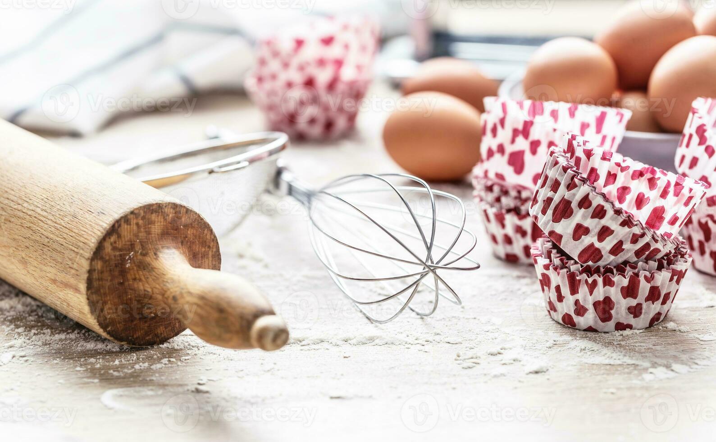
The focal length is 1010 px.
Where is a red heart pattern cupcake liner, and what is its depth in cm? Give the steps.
Position in the image: (608, 290)
Opposite edges: (540, 287), (677, 293)
Apparent span = √((677 - 540)² + (293 - 287)²) = 137 px
Physical span ≈ 5.8 cm
Depth = focal length × physical span / apparent span = 1010 × 5.8 / 137 = 42.8 cm
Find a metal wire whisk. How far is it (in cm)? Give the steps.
Position in the image: (385, 238)
Opposite edges: (275, 182), (477, 269)
Apparent span = √((477 - 275)² + (269 - 182)²) = 220 px
Physical span ≈ 11.3 cm
Depth = focal length × physical span / apparent span = 1010 × 11.3 / 220 = 51.9 cm
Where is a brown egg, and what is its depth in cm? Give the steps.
Position in the image: (434, 136)
Opposite edges: (386, 122), (479, 150)
Apparent span = √((479 - 386)² + (150 - 122)²) = 97 px
Physical span ≈ 5.7 cm
Depth = focal length × physical span / apparent span = 1010 × 5.7 / 97 = 59.4 cm
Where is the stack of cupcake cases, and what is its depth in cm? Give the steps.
Position in the image: (610, 237)
Opposite edges: (601, 149), (618, 329)
Apparent span = √((618 - 601)² + (329 - 149)²) = 181 px
Physical span ≈ 7.5 cm
Depth = focal length × physical span / apparent span = 1010 × 7.5 / 181 = 41.9 cm
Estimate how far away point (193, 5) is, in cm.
78.0
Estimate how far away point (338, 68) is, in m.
0.710
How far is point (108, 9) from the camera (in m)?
0.755
